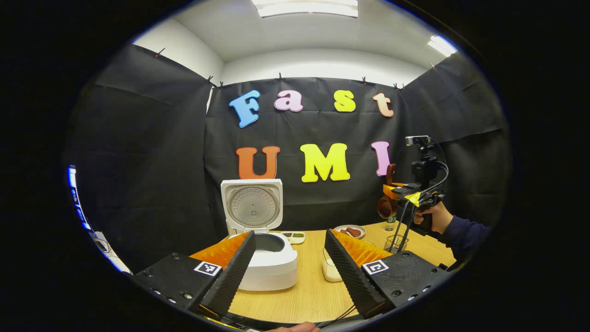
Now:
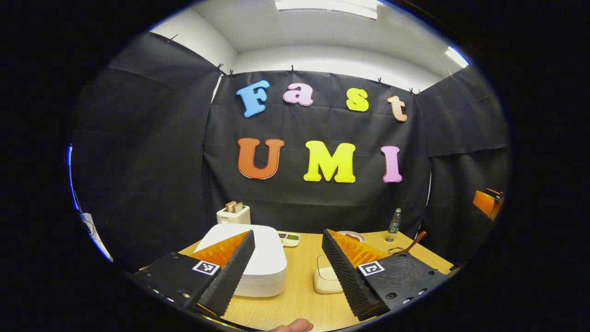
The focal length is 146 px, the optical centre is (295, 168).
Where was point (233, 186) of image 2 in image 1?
hidden
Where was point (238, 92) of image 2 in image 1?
[231, 103]
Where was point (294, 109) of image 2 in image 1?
[286, 116]
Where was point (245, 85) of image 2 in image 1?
[237, 96]
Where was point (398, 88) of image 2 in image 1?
[382, 85]
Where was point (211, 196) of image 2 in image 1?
[216, 205]
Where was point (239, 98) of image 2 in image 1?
[232, 109]
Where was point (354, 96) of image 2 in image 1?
[341, 98]
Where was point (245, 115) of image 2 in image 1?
[240, 125]
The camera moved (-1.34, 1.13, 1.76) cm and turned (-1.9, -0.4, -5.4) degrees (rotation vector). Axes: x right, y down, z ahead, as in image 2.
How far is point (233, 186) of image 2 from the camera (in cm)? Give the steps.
Match in image 1: hidden, so can't triangulate
Estimated depth ≈ 93.8 cm
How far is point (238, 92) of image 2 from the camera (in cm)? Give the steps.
Match in image 1: (231, 103)
Lens distortion: too large to triangulate
Estimated depth ≈ 93.1 cm
